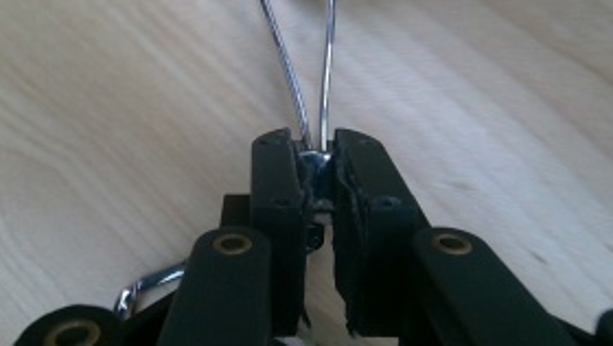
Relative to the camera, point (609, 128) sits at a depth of 12.3 cm.
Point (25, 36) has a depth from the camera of 12.7 cm.
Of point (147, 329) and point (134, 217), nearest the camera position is point (147, 329).
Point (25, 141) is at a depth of 12.6 cm.
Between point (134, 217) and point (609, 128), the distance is 12.3 cm.
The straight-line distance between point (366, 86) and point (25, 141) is 9.4 cm.
